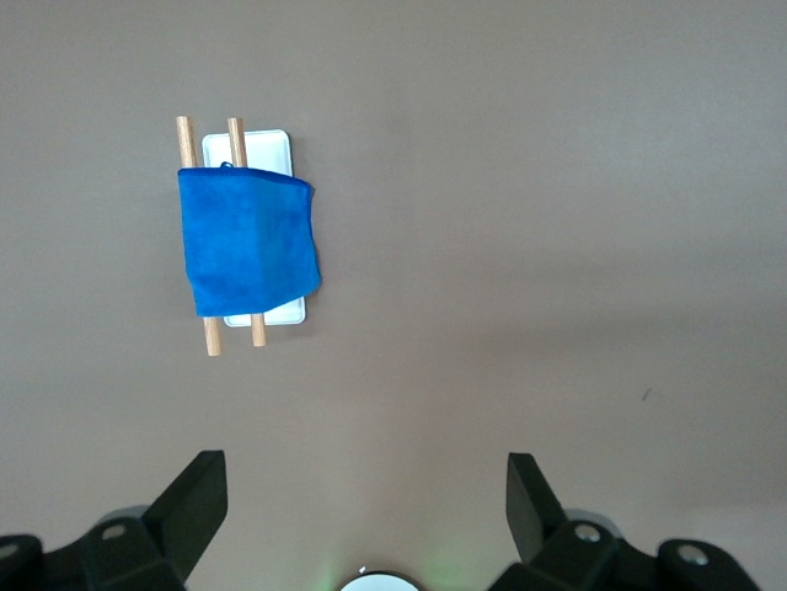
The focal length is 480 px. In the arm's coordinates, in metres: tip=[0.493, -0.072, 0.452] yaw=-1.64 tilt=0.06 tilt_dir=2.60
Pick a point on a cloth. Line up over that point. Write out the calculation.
Cloth: at (247, 216)
Spot straight below the gripper: (399, 298)
Error right in the image ≈ -0.151 m
Error up in the image ≈ 0.104 m
Image right, in the arm's axes = (cos(yaw), sin(yaw)) = (cos(-1.64), sin(-1.64)) = (-0.069, -0.998)
Image up, in the arm's axes = (-sin(yaw), cos(yaw)) = (0.998, -0.069)
Move = error right × image right + error up × image up = -0.151 × (-0.069, -0.998) + 0.104 × (0.998, -0.069) = (0.114, 0.144) m
Goal = tip + move = (0.493, -0.072) + (0.114, 0.144) = (0.607, 0.072) m
Length of the move = √(0.114² + 0.144²) = 0.184 m
Lined up to begin with (within 0.02 m)? 0.184 ≥ 0.02, so no
